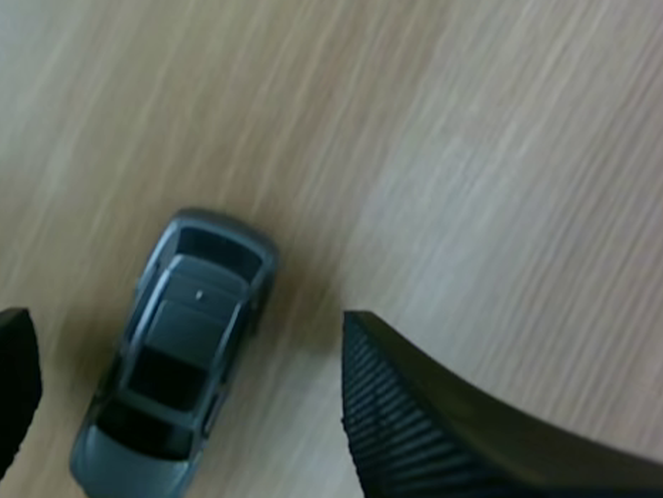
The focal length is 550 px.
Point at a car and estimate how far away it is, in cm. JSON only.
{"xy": [207, 282], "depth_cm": 11.1}
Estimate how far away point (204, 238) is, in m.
0.114
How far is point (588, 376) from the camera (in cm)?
13.7
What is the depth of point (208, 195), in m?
0.126
